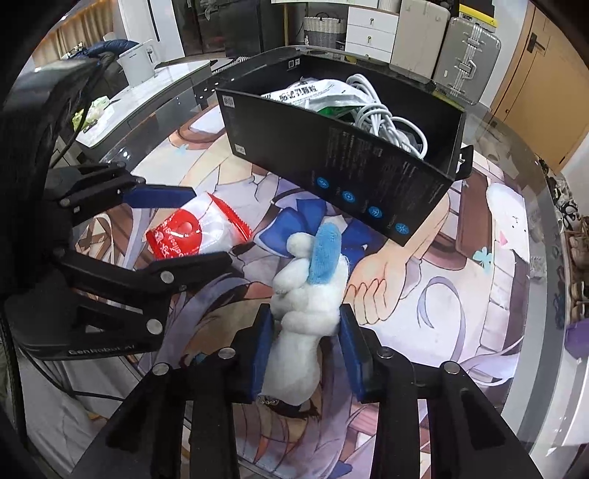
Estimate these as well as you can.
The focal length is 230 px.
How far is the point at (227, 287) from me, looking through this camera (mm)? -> Approximately 141 millimetres.
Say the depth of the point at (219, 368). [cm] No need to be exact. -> Approximately 7 centimetres.
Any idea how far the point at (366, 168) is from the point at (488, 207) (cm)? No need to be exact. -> Approximately 17 centimetres.
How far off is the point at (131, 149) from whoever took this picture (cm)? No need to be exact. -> Approximately 24 centimetres.
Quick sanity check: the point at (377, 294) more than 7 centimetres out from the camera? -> Yes.
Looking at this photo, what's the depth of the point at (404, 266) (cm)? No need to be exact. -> Approximately 15 centimetres.
